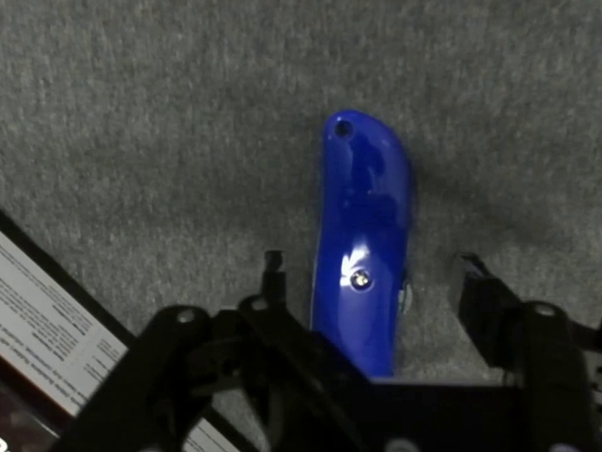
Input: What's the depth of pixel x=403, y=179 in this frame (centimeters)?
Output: 15.7
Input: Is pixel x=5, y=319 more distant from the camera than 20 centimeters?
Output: No
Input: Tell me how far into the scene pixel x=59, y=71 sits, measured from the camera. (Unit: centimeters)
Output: 15.9
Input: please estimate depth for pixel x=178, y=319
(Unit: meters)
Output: 0.111
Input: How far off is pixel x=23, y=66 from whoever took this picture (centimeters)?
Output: 15.9
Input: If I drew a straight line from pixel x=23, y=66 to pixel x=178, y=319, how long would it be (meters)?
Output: 0.114
